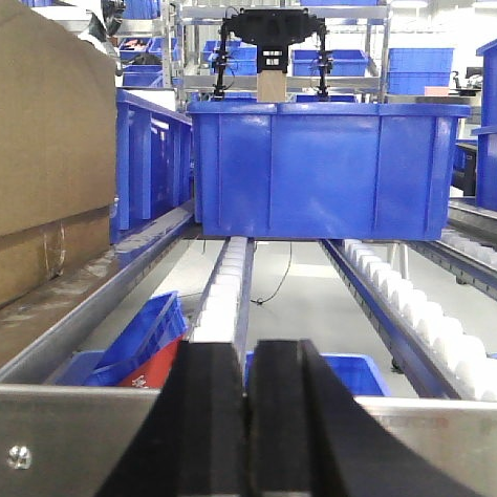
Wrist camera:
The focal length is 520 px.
[request] Check whether the blue bin measures more than 3.2 inches from side to side. True or false?
[reply] True
[request] What's the z-distance of the roller tracks from the camera? (in inches) Digits only.
[reply] 16.6
[request] depth of the blue bin
(in inches) Digits only.
[reply] 25.8
[request] Before I go further, how long is the blue bin? (in inches) Digits only.
[reply] 12.9
